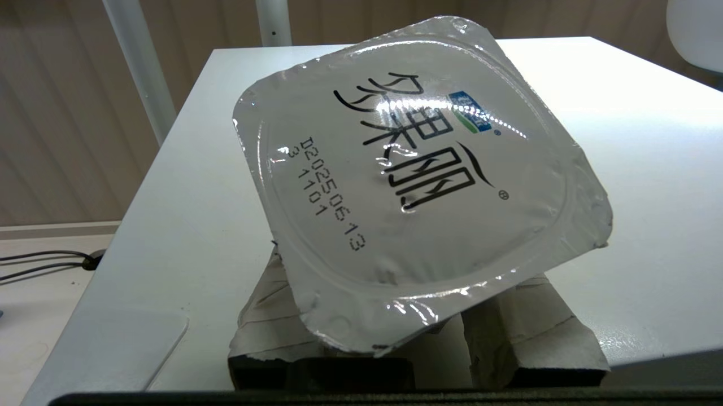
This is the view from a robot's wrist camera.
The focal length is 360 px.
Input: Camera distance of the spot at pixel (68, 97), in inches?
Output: 24.6 inches.
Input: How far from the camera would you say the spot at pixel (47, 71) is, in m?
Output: 0.595 metres.
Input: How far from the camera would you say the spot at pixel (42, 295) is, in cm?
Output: 66.8 centimetres.
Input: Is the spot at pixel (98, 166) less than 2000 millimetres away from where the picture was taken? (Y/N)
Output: Y.
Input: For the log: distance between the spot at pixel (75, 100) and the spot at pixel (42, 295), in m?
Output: 0.361 metres.
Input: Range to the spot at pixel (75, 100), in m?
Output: 0.630 metres.
